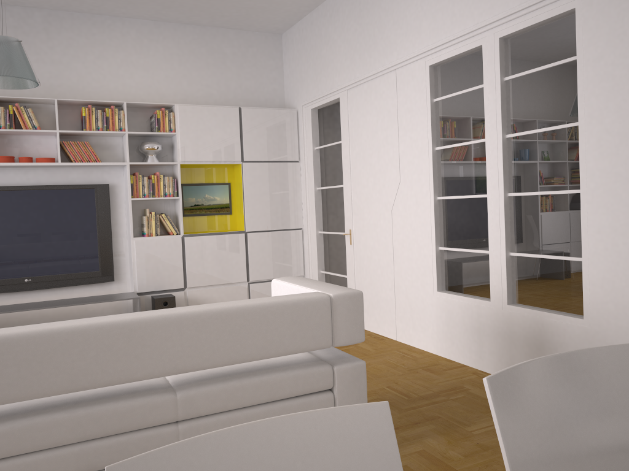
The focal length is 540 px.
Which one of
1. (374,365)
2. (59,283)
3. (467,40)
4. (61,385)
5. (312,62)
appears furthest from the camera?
(312,62)

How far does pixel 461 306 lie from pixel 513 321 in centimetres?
52

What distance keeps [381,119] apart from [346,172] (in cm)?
82

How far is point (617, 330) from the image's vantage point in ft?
10.0

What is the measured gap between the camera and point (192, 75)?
6507 mm

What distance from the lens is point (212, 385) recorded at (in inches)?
93.5

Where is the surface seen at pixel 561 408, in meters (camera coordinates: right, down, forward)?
(0.52, 0.39, 1.16)

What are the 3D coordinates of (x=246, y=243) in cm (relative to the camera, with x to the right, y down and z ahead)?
(-81, 23, 644)

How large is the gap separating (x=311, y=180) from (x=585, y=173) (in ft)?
11.9

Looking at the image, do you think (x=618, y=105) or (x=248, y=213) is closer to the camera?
(x=618, y=105)

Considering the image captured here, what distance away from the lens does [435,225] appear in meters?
4.46

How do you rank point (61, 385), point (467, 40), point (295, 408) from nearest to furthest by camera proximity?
point (61, 385), point (295, 408), point (467, 40)

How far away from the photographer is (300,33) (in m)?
6.53

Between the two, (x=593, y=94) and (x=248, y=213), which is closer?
(x=593, y=94)

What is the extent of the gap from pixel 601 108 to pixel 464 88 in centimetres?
121

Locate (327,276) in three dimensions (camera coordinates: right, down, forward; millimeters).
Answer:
(154, 638, 6648)

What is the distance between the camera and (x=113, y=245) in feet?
19.8

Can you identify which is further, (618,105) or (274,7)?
(274,7)

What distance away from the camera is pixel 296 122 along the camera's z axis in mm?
6687

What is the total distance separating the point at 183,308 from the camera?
2378mm

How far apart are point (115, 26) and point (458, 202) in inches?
172

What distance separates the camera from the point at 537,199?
11.7ft

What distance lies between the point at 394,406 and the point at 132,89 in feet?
15.2
